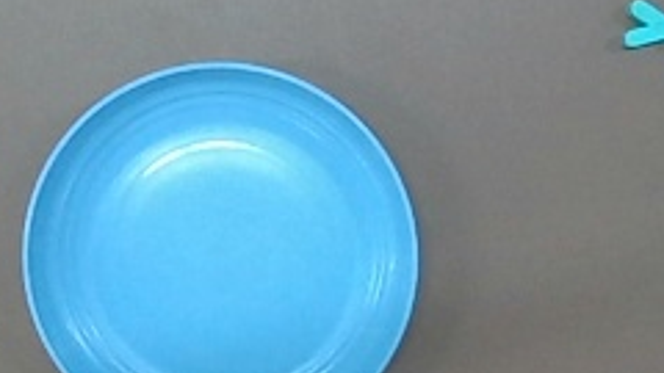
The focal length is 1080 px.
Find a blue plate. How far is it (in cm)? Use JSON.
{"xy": [222, 255], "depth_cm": 55.2}
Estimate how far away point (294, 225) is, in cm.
55.0
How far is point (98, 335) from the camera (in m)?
0.553
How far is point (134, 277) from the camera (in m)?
0.553
